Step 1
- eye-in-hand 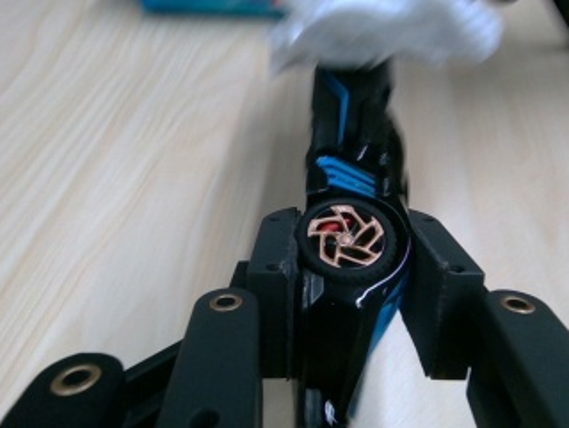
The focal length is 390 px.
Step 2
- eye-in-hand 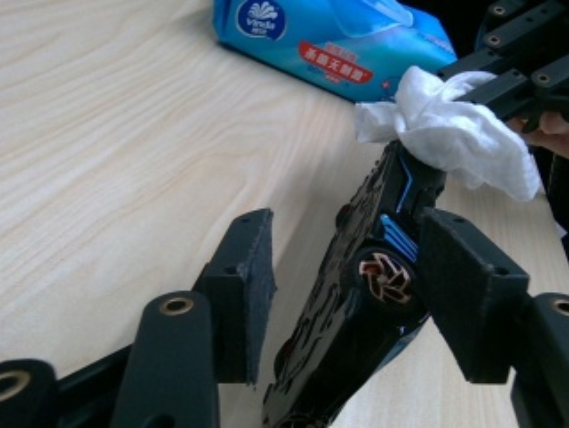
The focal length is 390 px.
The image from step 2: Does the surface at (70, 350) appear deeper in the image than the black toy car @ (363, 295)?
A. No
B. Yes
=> B. Yes
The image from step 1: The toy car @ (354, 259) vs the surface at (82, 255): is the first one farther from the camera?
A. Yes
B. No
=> B. No
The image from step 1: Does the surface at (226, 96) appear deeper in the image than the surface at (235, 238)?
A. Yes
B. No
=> A. Yes
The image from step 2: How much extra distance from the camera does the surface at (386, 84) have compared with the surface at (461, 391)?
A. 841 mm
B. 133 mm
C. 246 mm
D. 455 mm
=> B. 133 mm
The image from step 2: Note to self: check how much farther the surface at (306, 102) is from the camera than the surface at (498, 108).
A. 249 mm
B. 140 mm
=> B. 140 mm
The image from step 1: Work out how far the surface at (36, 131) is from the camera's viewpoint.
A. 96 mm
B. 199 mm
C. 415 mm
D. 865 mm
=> B. 199 mm
